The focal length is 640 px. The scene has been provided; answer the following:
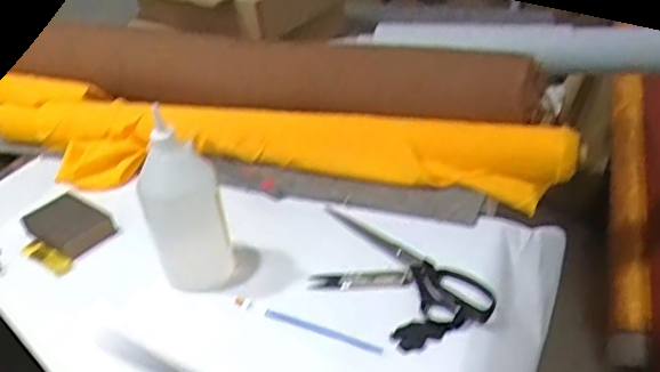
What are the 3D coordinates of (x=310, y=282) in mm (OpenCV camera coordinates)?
(-21, 102, 678)

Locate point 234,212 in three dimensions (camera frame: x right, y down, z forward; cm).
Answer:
(-11.6, 3.3, 78.5)

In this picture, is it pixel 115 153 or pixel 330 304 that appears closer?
pixel 330 304

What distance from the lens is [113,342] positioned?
29.9cm

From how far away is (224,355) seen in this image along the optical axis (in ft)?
2.105

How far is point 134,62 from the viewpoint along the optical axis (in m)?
1.193

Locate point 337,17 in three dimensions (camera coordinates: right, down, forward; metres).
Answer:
(0.013, -0.297, 1.136)

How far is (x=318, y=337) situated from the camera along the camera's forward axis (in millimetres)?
605

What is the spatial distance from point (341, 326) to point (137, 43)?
729mm

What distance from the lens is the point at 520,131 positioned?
765 millimetres

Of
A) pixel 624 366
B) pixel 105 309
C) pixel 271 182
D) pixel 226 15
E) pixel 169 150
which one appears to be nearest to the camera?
pixel 169 150

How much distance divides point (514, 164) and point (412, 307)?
294 millimetres

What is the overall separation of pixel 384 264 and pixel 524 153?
0.241 meters

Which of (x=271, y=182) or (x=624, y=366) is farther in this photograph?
(x=624, y=366)

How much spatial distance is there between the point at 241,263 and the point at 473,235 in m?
0.254

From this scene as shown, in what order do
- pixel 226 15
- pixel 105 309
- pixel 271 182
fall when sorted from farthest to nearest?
pixel 226 15 > pixel 271 182 > pixel 105 309

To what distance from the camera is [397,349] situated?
0.584 metres

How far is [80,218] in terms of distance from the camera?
766 mm

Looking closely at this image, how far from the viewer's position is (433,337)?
1.943 ft

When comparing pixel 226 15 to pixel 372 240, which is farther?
pixel 226 15

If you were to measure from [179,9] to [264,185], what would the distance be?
409 mm

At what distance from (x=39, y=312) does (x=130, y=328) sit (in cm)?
10.1

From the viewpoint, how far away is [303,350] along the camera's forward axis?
613mm
